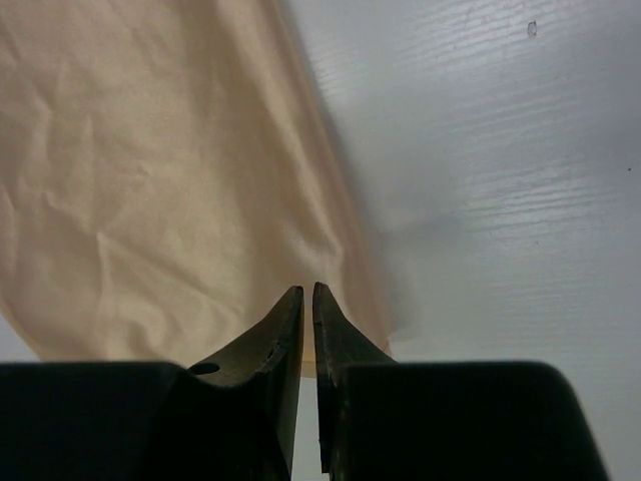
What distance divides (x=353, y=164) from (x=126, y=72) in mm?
120

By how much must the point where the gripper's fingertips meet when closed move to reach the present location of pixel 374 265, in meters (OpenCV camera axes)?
(0.031, -0.008, 0.051)

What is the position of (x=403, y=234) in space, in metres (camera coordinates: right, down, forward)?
(0.039, -0.004, 0.194)

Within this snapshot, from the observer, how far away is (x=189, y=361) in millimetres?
249

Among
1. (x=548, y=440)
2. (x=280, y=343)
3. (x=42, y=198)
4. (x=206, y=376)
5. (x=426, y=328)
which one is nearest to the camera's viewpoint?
(x=548, y=440)

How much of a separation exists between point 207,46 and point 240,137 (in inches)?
1.68

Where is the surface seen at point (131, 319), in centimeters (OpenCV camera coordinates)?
(-11.9, 4.7, 24.6)

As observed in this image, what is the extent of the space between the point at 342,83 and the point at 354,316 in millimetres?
115

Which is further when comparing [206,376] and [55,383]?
[206,376]

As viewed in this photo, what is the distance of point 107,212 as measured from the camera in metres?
0.22

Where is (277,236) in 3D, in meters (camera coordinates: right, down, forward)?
(-0.023, -0.003, 0.206)

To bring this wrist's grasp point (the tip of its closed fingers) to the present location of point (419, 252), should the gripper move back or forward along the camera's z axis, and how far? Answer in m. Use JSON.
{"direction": "forward", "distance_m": 0.046}

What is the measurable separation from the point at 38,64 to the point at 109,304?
5.42 inches

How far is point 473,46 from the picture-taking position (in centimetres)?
16.1

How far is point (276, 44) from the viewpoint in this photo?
17.3cm

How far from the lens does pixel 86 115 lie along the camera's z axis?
20.4cm

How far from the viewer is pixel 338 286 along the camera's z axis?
20.5 cm

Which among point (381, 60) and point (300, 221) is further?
point (300, 221)

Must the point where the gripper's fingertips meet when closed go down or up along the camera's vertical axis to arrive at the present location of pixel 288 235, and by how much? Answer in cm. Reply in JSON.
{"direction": "up", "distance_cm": 2.3}

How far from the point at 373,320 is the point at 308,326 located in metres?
0.12

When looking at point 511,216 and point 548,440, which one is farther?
point 511,216

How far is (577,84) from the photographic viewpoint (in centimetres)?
15.8

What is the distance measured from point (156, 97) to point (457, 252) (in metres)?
0.17

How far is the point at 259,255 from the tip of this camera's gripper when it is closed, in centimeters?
7.0

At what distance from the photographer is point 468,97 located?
16.8 centimetres

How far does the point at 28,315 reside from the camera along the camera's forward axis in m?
0.27

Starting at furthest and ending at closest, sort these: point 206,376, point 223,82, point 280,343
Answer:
point 223,82
point 280,343
point 206,376
